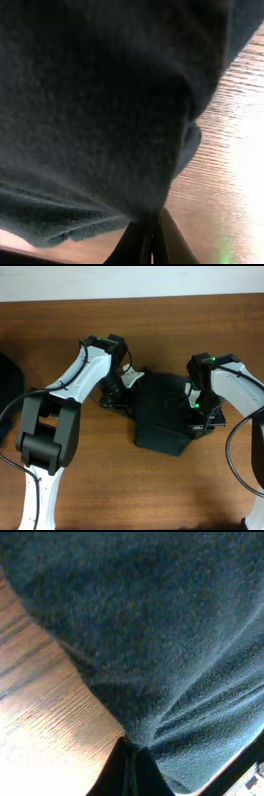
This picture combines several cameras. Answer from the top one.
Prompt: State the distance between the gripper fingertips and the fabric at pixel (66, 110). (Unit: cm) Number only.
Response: 5.5

